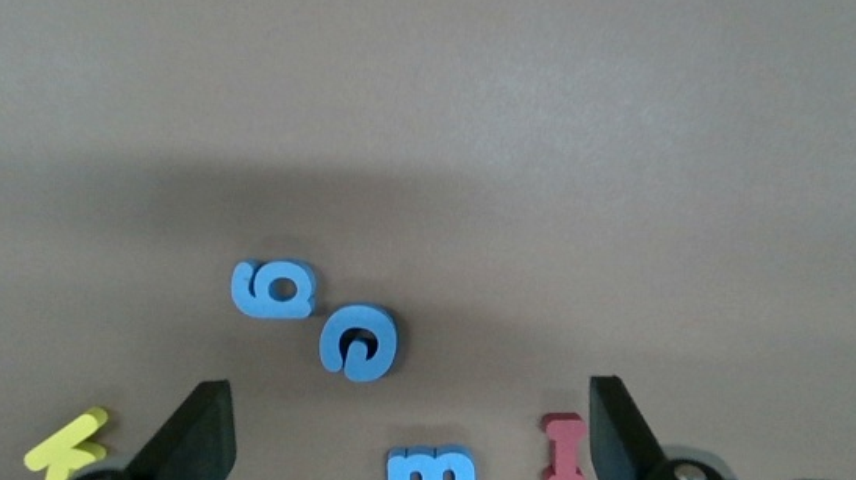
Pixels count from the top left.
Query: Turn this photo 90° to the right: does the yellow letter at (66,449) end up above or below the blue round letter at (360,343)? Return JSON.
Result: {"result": "above"}
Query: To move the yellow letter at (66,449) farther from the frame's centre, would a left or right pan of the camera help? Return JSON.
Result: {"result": "right"}
